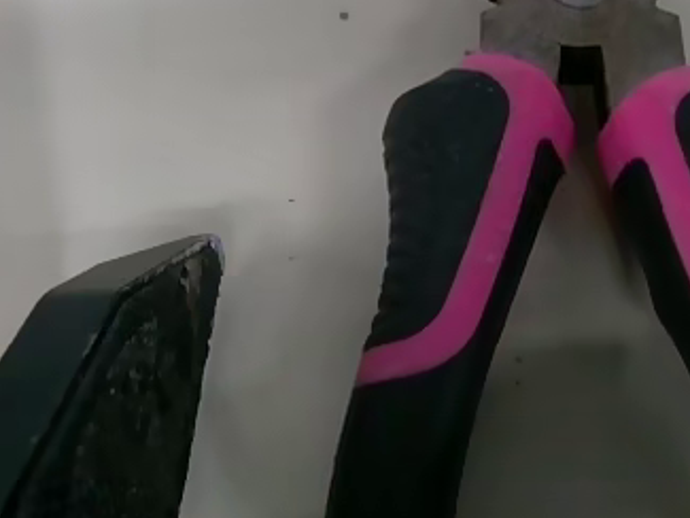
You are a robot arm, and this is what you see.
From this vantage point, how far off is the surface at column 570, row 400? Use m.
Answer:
About 0.10 m.
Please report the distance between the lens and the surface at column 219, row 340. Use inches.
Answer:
Estimated at 4 in.
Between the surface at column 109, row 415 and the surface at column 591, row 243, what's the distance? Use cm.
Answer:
Straight line: 7 cm.
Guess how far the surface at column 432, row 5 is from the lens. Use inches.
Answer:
Close to 5 in.
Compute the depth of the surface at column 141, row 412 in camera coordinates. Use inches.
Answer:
Around 3 in.
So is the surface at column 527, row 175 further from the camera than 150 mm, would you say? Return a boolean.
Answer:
False
